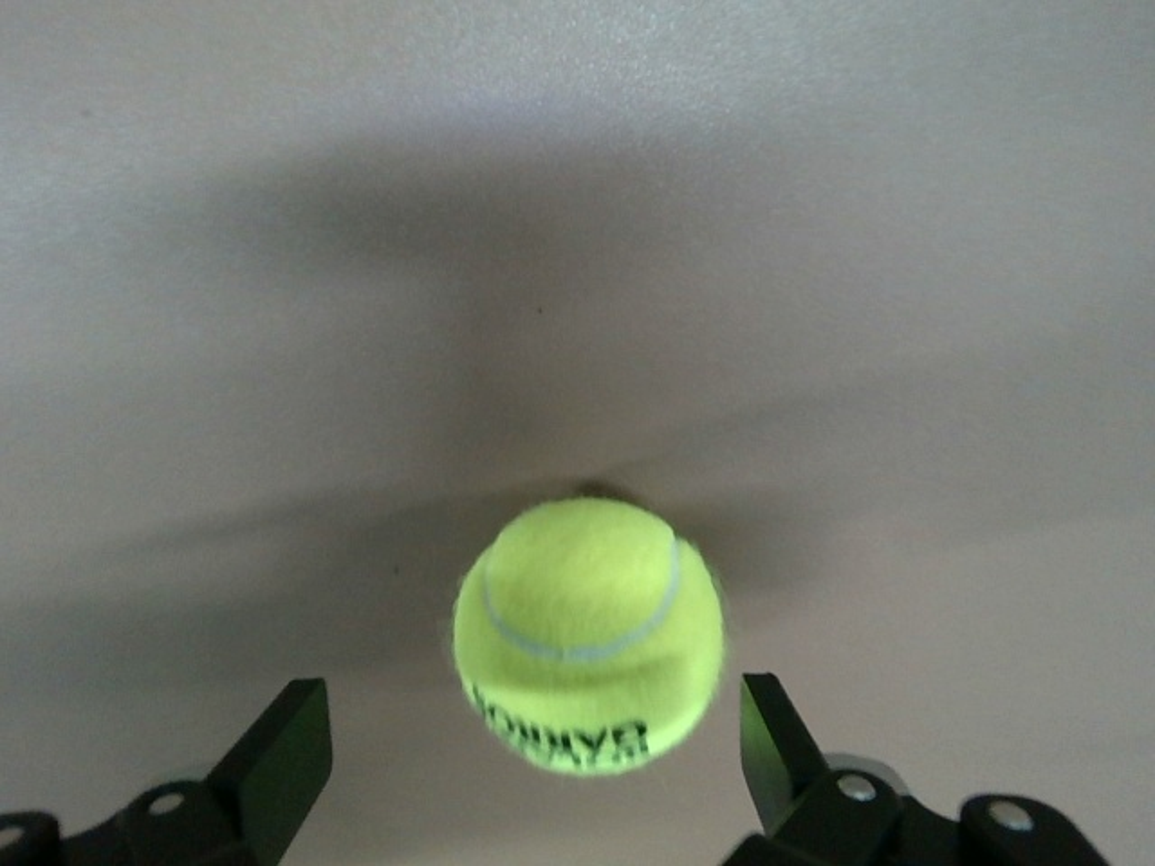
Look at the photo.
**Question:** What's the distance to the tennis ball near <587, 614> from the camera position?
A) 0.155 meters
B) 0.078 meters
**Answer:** A

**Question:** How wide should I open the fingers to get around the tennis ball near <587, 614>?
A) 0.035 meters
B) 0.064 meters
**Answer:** B

